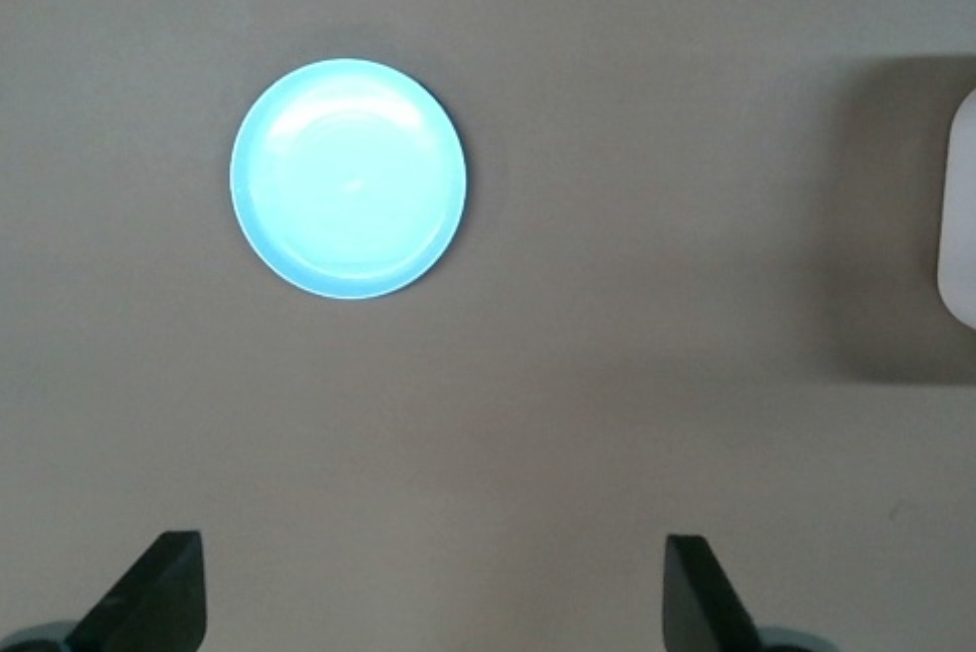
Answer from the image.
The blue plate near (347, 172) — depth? It's roughly 61.8 cm from the lens.
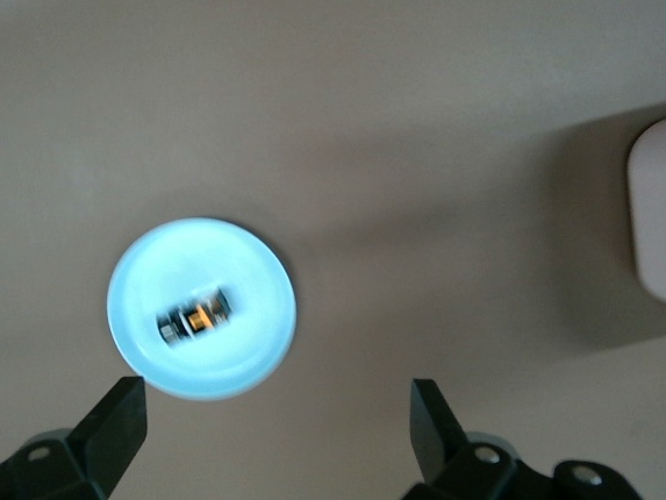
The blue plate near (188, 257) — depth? It's roughly 45.3 cm from the lens.
